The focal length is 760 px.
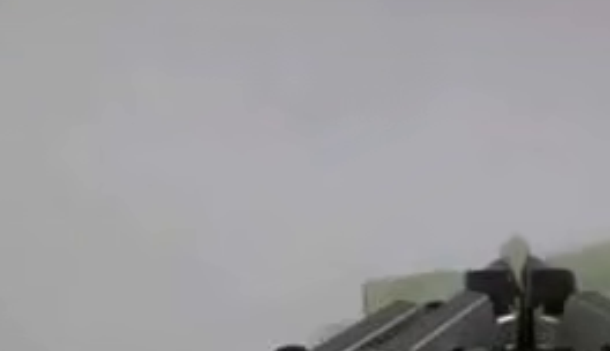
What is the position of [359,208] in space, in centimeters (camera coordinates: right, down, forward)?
(2.2, 1.3, 30.6)

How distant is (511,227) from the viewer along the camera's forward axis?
0.296 meters

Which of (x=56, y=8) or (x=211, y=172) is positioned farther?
(x=56, y=8)

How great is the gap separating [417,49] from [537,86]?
7.0cm

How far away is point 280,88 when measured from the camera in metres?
0.375

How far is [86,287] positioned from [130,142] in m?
0.082

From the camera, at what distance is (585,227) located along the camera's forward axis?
29.6 cm

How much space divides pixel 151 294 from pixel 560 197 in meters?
0.162

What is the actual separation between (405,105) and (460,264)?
0.109m

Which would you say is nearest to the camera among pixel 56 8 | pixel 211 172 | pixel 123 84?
pixel 211 172

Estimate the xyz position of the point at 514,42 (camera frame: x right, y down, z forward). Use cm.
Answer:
(11.9, -7.5, 42.0)

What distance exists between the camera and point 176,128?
1.139ft

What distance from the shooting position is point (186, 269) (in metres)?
0.281

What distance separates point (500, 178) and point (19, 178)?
18.8cm

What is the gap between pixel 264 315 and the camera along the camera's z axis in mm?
264

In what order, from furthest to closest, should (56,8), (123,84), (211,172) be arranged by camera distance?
(56,8) → (123,84) → (211,172)

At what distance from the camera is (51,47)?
1.317 feet

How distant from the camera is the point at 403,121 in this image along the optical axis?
1.165 ft

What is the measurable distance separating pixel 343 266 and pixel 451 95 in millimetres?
130

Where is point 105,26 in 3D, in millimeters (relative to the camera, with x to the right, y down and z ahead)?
(-100, -78, 419)

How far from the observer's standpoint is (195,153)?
1.095ft
